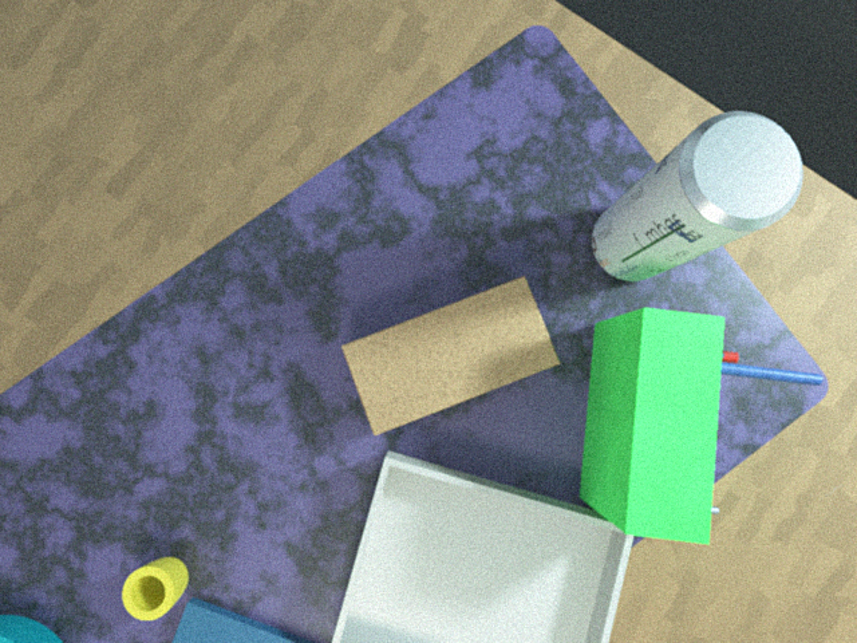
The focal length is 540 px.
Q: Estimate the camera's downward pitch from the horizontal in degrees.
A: 84
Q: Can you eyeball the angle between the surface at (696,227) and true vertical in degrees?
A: 0
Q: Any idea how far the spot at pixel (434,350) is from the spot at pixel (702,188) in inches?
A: 6.5
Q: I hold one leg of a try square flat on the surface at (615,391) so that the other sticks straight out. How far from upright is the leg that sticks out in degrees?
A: 90
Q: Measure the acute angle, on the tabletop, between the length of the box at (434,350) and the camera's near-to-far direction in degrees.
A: 68
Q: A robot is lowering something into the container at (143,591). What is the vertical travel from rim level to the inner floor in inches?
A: 0.8
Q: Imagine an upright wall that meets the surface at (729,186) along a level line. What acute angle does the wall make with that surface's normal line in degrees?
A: 0
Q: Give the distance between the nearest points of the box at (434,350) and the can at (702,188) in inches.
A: 2.1
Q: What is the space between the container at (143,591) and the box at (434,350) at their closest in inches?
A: 5.7
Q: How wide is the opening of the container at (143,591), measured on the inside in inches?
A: 0.8
